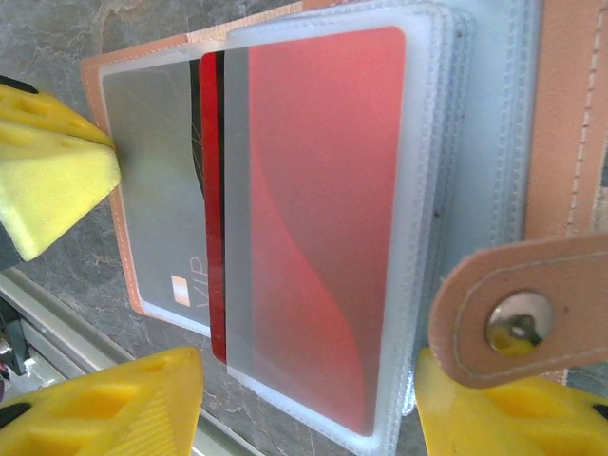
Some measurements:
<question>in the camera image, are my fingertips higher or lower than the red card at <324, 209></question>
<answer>lower</answer>
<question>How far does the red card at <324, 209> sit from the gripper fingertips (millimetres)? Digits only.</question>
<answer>42</answer>
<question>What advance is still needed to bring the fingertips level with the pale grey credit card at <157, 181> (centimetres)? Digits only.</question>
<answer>4.9</answer>
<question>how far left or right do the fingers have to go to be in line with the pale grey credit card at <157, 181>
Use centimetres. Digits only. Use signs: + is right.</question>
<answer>-5.1</answer>
